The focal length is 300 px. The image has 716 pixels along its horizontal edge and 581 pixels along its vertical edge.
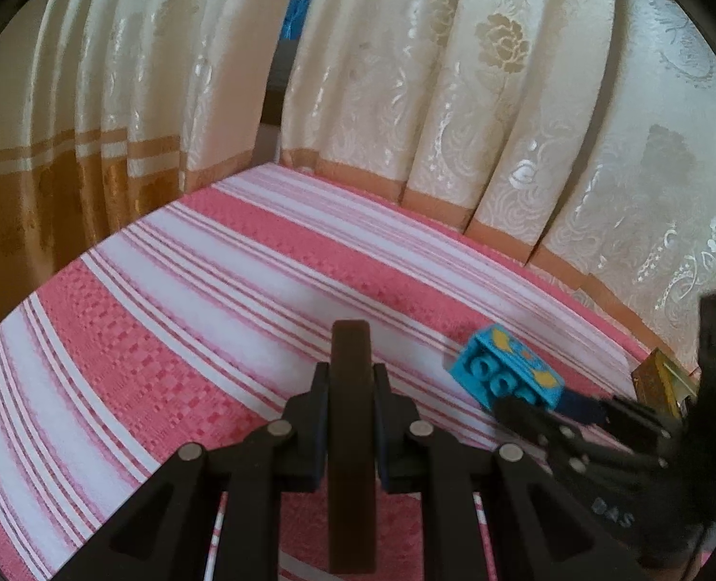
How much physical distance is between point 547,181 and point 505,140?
6.9 centimetres

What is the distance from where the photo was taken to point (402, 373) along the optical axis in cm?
17.3

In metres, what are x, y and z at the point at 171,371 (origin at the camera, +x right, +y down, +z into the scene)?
(-0.100, 0.043, 0.130)

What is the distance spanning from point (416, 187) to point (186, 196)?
274 millimetres

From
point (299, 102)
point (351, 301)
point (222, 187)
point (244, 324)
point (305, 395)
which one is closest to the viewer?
point (305, 395)

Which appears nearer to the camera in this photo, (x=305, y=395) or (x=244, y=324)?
(x=305, y=395)

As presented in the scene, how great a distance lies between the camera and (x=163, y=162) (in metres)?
0.388

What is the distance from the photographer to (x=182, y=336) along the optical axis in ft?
0.485

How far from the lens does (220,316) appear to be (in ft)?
0.548

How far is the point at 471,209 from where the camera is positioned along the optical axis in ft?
1.126

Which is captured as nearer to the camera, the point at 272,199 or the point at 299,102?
the point at 272,199

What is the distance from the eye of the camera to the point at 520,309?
0.882ft

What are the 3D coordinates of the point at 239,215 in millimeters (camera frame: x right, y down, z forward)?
(-114, -74, 261)

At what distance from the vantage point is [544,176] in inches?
10.80

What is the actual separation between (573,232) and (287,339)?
0.351 meters

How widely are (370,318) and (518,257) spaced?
25.9 cm

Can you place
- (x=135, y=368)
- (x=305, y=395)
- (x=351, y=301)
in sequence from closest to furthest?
(x=305, y=395), (x=135, y=368), (x=351, y=301)

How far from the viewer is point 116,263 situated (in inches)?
6.70

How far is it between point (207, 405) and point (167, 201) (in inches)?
18.58

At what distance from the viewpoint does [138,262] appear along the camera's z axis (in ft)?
0.586

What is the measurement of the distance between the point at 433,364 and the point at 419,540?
0.113 meters

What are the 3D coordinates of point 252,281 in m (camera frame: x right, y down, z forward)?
(-0.074, -0.007, 0.198)

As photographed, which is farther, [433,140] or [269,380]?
[433,140]
